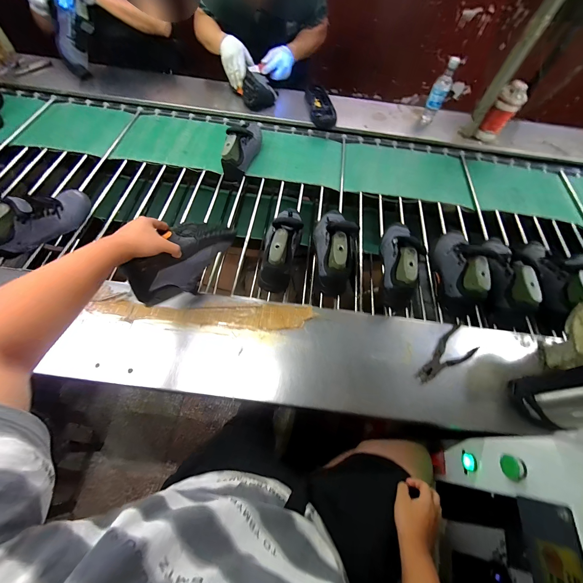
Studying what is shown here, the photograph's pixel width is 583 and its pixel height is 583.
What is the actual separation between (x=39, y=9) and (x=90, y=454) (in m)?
1.853

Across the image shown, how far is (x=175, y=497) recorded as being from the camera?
0.320 m

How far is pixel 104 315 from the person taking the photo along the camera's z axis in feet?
2.151

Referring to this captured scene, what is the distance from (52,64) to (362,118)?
1.511 meters

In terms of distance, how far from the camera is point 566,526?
0.402 meters

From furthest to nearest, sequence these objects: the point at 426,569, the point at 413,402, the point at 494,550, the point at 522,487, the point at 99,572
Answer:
the point at 494,550, the point at 413,402, the point at 522,487, the point at 426,569, the point at 99,572

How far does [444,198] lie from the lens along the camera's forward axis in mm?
1014

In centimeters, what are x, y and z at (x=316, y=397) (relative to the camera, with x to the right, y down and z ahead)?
(5.4, 22.7, 57.8)

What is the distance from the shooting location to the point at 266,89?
1115 mm

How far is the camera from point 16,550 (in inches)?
6.76

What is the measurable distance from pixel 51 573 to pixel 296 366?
474mm

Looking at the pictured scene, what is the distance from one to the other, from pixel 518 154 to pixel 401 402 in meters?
1.264

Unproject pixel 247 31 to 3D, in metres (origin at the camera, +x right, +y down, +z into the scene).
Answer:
(-0.216, -1.277, 1.322)

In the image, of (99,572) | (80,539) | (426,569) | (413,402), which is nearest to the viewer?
(99,572)

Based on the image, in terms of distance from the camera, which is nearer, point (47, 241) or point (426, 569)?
point (426, 569)

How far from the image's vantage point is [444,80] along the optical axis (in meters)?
1.105

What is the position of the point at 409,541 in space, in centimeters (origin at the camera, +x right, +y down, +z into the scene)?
(20.3, 42.8, 46.1)

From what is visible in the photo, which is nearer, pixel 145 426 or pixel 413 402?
pixel 413 402

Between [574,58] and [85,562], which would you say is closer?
[85,562]

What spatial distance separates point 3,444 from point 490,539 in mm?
1053

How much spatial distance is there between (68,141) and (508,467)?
164.1cm

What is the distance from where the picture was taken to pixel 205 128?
1.110 metres

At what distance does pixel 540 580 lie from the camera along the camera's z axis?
0.419 m
